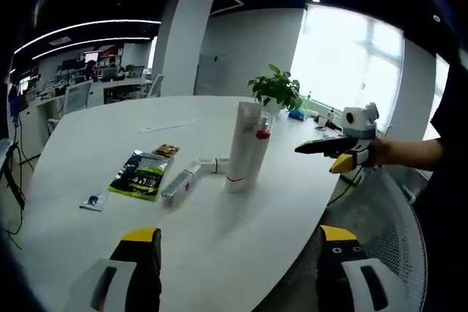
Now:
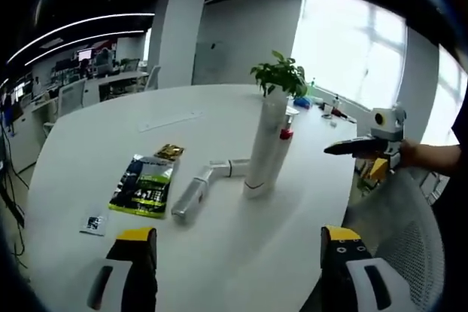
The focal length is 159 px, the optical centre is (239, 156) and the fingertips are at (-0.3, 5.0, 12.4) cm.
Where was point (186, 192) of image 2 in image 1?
[175, 180]
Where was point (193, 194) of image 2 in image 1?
[181, 182]
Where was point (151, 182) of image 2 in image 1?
[147, 172]
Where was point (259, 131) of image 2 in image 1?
[236, 129]
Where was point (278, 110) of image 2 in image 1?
[253, 112]
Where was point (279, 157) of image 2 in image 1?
[257, 156]
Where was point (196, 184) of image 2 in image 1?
[185, 175]
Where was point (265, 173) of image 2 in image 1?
[245, 169]
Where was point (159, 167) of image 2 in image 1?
[156, 161]
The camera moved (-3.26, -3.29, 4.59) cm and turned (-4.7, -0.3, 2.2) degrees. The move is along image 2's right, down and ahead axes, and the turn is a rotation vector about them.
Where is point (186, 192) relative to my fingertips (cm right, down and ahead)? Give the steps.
In image 1: (175, 180)
Lens distortion: small
Without the rotation = (175, 180) rotated by (4.7, 0.3, -2.2) degrees = (177, 169)
Shift in y = 169 − 192 = -23 px
Pixels from centre = 169 − 156 = 13 px
Depth = (focal length × move down − pixels from centre × move ahead) ÷ shift = (159 × (-3.29) − 13 × 4.59) ÷ (-23) = (-523.11 − 59.67) ÷ (-23) = -582.78 ÷ (-23) = 25.3 cm
Right of the camera ≈ -8.9 cm
Down from the camera ≈ 6.1 cm
Offset = (right, down, depth) − fingertips = (-8.9, 6.1, 25.3) − (-0.3, 5.0, 12.4) = (-8.6, 1.1, 12.9) cm
Between the fingers? no
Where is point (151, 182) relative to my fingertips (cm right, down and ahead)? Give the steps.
In image 1: (147, 172)
Lens distortion: large, but it mostly cancels out here
Without the rotation = (147, 172) rotated by (4.7, 0.3, -2.2) degrees = (149, 162)
Shift in y = 162 − 182 = -20 px
Pixels from centre = 162 − 156 = 6 px
Depth = (focal length × move down − pixels from centre × move ahead) ÷ shift = (159 × (-3.29) − 6 × 4.59) ÷ (-20) = (-523.11 − 27.54) ÷ (-20) = -550.65 ÷ (-20) = 27.5 cm
Right of the camera ≈ -17.2 cm
Down from the camera ≈ 5.1 cm
Offset = (right, down, depth) − fingertips = (-17.2, 5.1, 27.5) − (-0.3, 5.0, 12.4) = (-16.9, 0.1, 15.1) cm
Between the fingers? no
